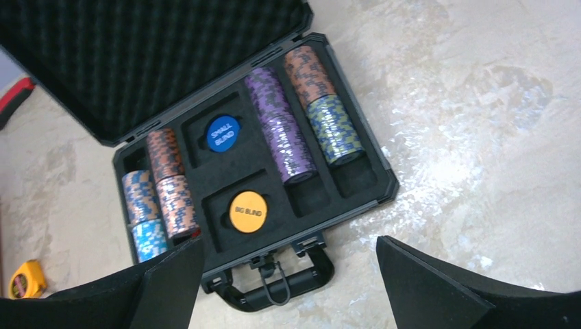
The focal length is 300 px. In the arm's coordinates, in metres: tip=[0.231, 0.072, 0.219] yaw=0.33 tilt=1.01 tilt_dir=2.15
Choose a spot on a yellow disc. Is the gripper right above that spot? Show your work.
Yellow disc: at (249, 209)
Spot straight below the gripper: (360, 238)
Offset right in the image ≈ -0.121 m
Offset up in the image ≈ 0.034 m
Image right, in the arm's axes = (cos(yaw), sin(yaw)) = (cos(0.33), sin(0.33)) = (0.946, 0.324)
Image up, in the arm's axes = (-sin(yaw), cos(yaw)) = (-0.324, 0.946)
Move = offset right * image right + offset up * image up = -0.121 * (0.946, 0.324) + 0.034 * (-0.324, 0.946) = (-0.125, -0.007) m
New position = tip + move = (0.231, 0.072) + (-0.125, -0.007) = (0.106, 0.065) m
Length of the move = sqrt((-0.125)^2 + (-0.007)^2) = 0.125 m
Lined up (within 0.02 m)? 0.125 >= 0.02, so no
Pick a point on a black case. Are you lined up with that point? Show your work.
Black case: at (142, 64)
Spot straight below the gripper: (360, 238)
Offset right in the image ≈ -0.245 m
Offset up in the image ≈ 0.217 m
Image right, in the arm's axes = (cos(yaw), sin(yaw)) = (cos(0.33), sin(0.33)) = (0.946, 0.324)
Image up, in the arm's axes = (-sin(yaw), cos(yaw)) = (-0.324, 0.946)
Move = offset right * image right + offset up * image up = -0.245 * (0.946, 0.324) + 0.217 * (-0.324, 0.946) = (-0.302, 0.126) m
New position = tip + move = (0.231, 0.072) + (-0.302, 0.126) = (-0.071, 0.198) m
Length of the move = sqrt((-0.302)^2 + 0.126^2) = 0.327 m
Lined up (within 0.02 m)? 0.327 >= 0.02, so no
